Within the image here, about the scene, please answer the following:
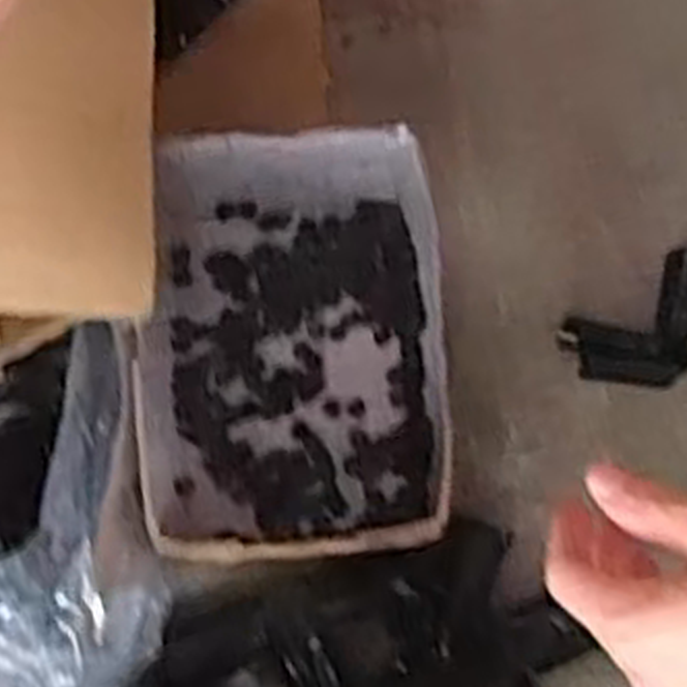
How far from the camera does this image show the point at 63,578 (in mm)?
567

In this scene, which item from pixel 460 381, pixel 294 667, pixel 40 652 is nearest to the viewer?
pixel 40 652

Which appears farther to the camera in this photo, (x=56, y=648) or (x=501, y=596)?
(x=501, y=596)

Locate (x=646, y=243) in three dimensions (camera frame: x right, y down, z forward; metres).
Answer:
(0.172, -0.057, 0.731)

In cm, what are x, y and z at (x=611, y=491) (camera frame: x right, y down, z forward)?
(10.4, 5.8, 50.1)

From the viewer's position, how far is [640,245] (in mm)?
730

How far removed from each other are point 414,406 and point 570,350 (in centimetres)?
9.2

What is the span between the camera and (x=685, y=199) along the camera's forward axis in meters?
0.738

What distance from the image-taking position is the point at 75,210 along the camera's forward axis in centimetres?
59.8

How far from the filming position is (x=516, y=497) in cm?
69.5

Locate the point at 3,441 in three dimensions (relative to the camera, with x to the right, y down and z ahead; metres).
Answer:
(-0.182, 0.053, 0.692)

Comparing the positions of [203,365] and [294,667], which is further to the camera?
[203,365]

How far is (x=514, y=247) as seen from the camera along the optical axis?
0.728 m

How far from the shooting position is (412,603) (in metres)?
0.655

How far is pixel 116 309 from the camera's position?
60.2 cm

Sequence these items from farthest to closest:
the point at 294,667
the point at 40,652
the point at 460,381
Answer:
the point at 460,381 → the point at 294,667 → the point at 40,652

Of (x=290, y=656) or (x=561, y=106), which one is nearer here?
(x=290, y=656)

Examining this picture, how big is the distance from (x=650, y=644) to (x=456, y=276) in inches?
11.81

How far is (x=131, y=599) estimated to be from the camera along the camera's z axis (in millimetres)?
592

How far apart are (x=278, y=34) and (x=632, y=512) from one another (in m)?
0.382

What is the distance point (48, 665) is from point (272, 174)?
277mm

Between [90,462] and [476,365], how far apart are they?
0.232m

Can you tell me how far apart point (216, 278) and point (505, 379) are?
0.171 m
